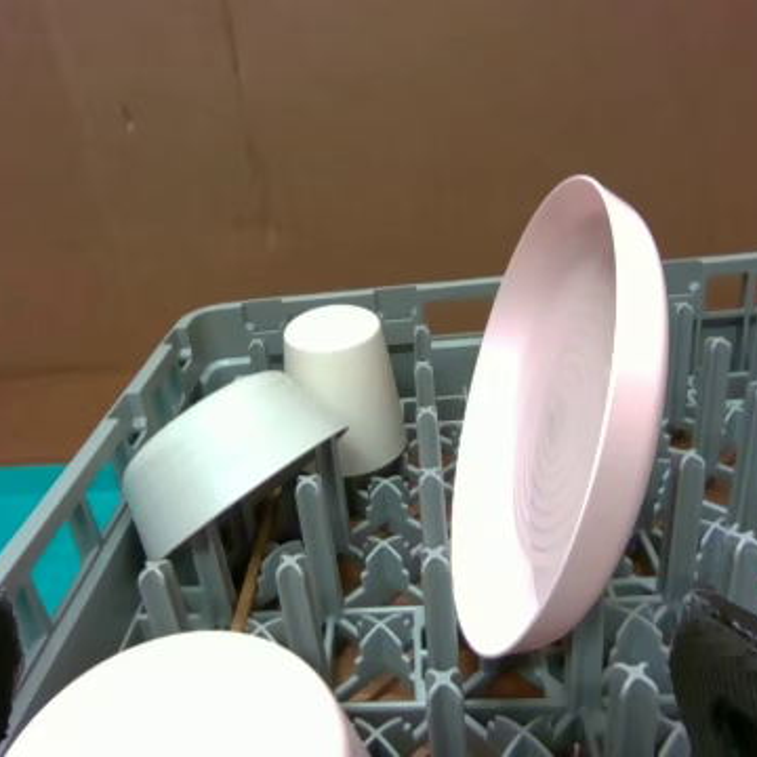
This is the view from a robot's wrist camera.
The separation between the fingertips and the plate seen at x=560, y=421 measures twenty-two centimetres.
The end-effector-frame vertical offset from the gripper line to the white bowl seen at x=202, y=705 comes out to ten centimetres down.
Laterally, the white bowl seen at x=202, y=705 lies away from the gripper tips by four centimetres left.
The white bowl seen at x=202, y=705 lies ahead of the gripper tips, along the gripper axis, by seven centimetres.
